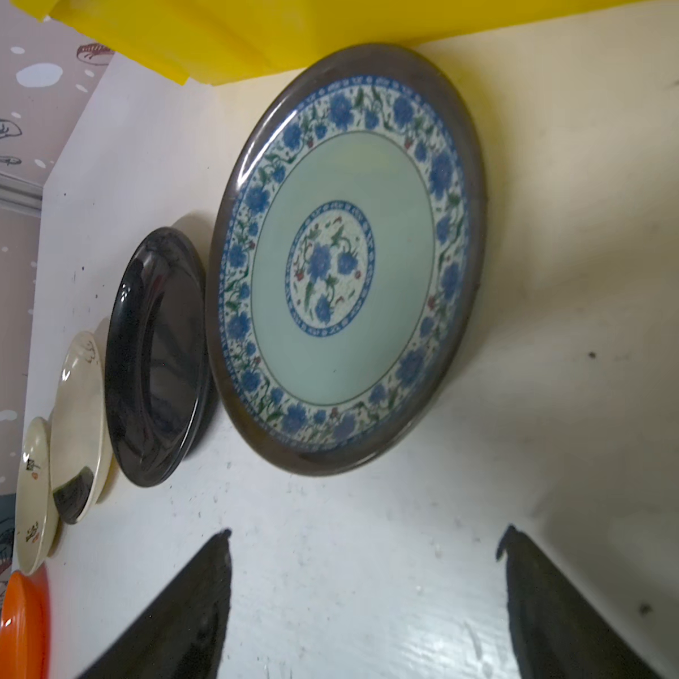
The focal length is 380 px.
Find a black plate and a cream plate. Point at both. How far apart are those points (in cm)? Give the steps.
Black plate: at (158, 380), depth ≈ 25.9 cm
Cream plate: at (78, 418), depth ≈ 35.6 cm
Difference across the image ≈ 13.6 cm
Depth difference = 35.6 − 25.9 = 9.7 cm
Distance = √(difference across the image² + depth difference²) = √(13.6² + 9.7²) = 16.7 cm
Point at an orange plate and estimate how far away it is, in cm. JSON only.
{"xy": [22, 637], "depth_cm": 38.9}
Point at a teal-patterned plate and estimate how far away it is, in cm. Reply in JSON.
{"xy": [346, 256], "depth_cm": 15.6}
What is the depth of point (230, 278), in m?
0.195
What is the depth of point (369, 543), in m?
0.139
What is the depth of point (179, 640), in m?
0.068
